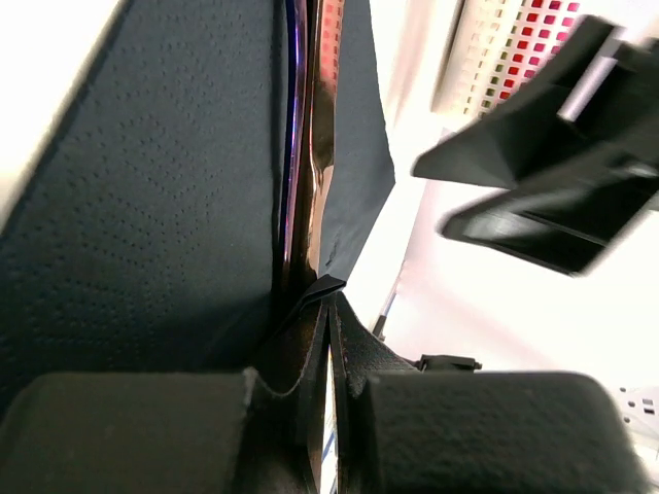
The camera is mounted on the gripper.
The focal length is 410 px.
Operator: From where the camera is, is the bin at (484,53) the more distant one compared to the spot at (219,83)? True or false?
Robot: true
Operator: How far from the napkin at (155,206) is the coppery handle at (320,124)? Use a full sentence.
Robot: The vector from the coppery handle at (320,124) to the napkin at (155,206) has a length of 5.7 centimetres.
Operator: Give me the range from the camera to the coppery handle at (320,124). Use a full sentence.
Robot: The z-distance from the camera to the coppery handle at (320,124) is 10.8 centimetres.
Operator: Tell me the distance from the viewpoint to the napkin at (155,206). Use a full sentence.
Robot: In this image, the depth of the napkin at (155,206) is roughly 6.4 centimetres.
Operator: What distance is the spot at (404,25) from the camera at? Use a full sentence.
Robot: The image puts the spot at (404,25) at a depth of 19.0 centimetres.
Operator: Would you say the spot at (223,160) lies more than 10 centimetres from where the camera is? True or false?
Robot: false
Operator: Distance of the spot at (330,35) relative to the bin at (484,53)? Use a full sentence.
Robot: The straight-line distance between the bin at (484,53) and the spot at (330,35) is 31.6 centimetres.
